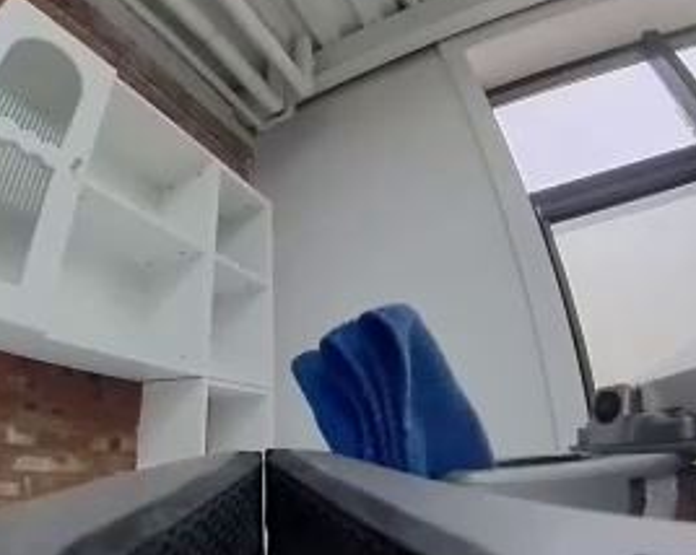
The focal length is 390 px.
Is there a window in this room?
Yes, there is.
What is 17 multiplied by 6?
102
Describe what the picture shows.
A low, tilted view of a room shows white shelving against a brick wall, a folded blue cloth, a window and pipes along the ceiling, with dark gripper jaws at the bottom.
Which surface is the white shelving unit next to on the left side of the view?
The white shelving unit is against a brick wall.
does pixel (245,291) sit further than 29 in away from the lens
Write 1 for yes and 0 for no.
1
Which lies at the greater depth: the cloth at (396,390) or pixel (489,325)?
It's pixel (489,325).
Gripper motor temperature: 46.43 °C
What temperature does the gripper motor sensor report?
46.43 °C
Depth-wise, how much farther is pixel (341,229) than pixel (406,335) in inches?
By about 57.8 in.
